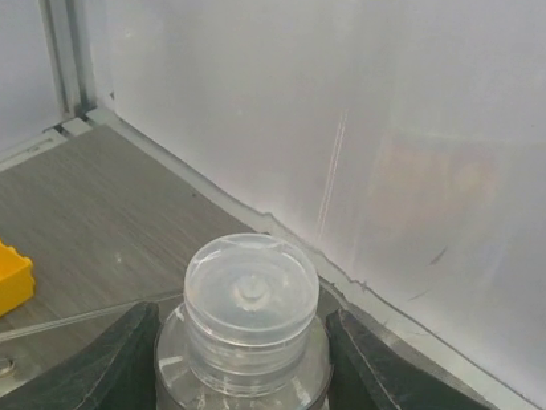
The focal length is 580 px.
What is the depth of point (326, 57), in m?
0.368
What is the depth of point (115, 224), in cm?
45.7
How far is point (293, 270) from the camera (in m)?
0.121
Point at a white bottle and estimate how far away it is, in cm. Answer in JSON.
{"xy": [243, 364], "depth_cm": 11.5}
